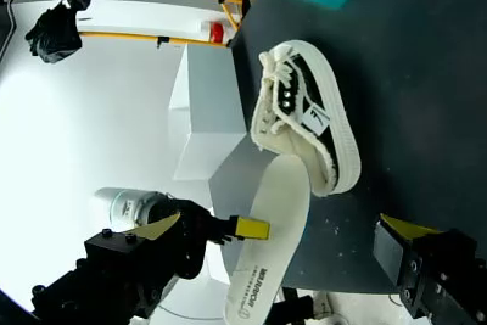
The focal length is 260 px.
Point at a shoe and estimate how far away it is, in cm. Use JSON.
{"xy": [298, 118], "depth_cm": 32.1}
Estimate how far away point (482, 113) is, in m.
0.192
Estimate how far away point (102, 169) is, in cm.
139.2
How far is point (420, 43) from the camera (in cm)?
24.9
